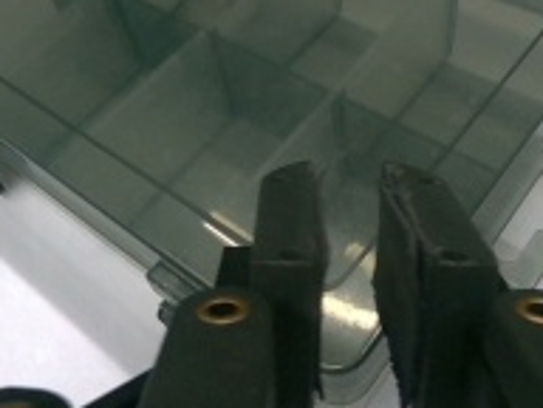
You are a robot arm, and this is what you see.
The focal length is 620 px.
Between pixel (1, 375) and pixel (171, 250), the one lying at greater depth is pixel (1, 375).
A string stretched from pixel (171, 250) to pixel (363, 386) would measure 0.053m.
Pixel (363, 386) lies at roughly 0.139m from the camera.
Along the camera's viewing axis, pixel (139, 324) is 0.183m out.
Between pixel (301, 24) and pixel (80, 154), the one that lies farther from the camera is pixel (301, 24).
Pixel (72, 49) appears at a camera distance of 0.206m.
